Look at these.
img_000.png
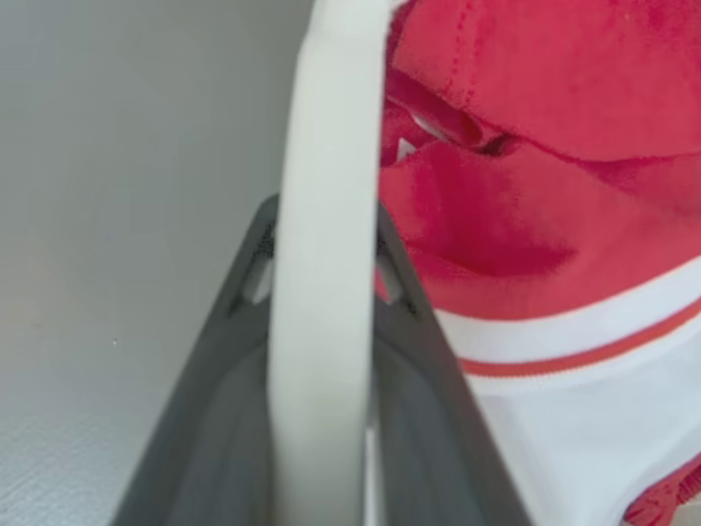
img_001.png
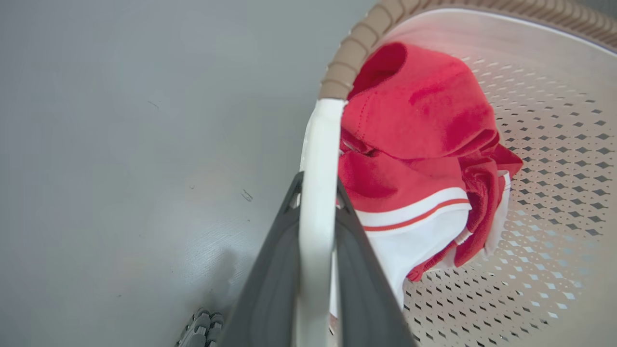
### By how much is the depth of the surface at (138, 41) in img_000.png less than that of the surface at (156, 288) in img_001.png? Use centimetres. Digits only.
16.1

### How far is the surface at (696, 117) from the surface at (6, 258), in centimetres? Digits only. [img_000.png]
19.3

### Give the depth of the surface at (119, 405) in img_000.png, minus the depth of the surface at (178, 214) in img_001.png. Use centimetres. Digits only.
-14.9

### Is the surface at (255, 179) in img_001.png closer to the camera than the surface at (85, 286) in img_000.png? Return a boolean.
False

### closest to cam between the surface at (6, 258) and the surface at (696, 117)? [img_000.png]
surface at (696, 117)

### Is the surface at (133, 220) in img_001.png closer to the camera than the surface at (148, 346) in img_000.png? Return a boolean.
False

